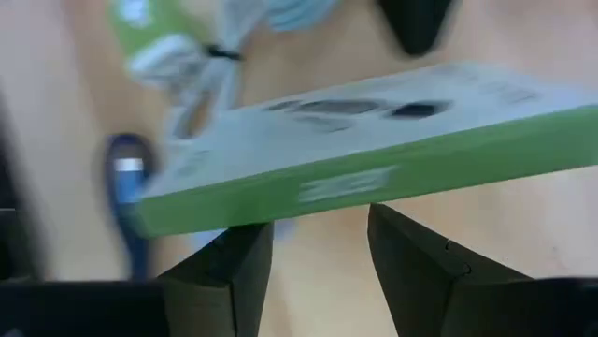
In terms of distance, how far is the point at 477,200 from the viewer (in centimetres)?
13.7

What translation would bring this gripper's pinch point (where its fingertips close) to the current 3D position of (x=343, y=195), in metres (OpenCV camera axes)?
(0.000, -0.013, -0.039)

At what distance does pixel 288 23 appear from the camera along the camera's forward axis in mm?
142

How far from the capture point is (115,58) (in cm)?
17.4

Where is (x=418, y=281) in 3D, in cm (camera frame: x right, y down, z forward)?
(2.9, 2.7, 7.3)

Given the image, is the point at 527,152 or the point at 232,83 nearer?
the point at 527,152

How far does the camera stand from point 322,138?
0.081 meters

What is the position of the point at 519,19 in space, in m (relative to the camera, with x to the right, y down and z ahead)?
(0.099, -0.067, 0.134)

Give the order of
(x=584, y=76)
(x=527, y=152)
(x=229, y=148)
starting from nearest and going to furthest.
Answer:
1. (x=527, y=152)
2. (x=229, y=148)
3. (x=584, y=76)

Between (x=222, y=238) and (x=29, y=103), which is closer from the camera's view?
(x=222, y=238)

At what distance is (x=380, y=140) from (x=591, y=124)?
0.041 m

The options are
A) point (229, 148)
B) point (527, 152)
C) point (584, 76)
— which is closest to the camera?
point (527, 152)

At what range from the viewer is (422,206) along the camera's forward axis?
0.141 m

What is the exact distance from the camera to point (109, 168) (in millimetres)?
160

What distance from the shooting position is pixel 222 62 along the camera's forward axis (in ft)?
0.496

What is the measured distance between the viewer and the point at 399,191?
6.8 centimetres

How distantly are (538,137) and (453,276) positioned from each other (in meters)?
0.034

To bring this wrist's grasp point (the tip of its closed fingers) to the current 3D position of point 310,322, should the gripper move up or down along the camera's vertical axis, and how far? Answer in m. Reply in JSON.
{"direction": "down", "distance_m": 0.058}

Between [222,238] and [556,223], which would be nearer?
[222,238]

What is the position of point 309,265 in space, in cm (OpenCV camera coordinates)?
(0.6, 4.8, 15.1)

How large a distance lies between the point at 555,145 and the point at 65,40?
0.238 meters

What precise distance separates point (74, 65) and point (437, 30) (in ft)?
0.647

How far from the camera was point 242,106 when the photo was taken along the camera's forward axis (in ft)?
0.521

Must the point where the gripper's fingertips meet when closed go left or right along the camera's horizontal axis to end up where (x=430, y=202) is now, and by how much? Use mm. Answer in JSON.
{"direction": "right", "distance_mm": 51}

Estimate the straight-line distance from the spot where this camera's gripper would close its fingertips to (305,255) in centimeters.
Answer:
4.9

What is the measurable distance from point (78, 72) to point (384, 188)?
19.6 cm

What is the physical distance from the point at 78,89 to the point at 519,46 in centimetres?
23.3
